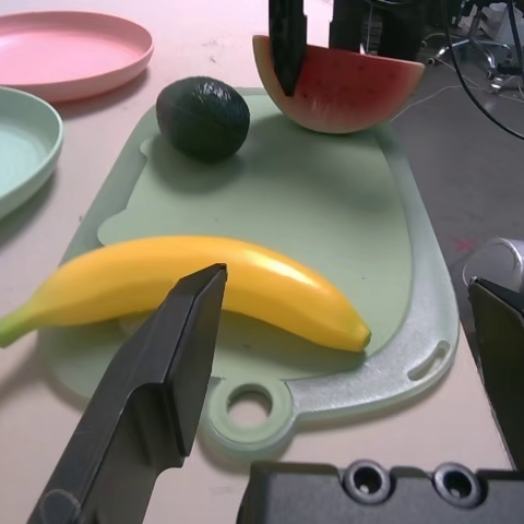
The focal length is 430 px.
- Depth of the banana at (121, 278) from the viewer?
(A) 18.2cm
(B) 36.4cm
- (A)
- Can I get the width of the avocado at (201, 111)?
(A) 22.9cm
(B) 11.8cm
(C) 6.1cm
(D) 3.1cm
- (C)
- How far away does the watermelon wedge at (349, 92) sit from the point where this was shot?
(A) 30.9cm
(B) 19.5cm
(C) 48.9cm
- (A)
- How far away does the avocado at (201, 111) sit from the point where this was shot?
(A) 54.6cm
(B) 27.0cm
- (B)
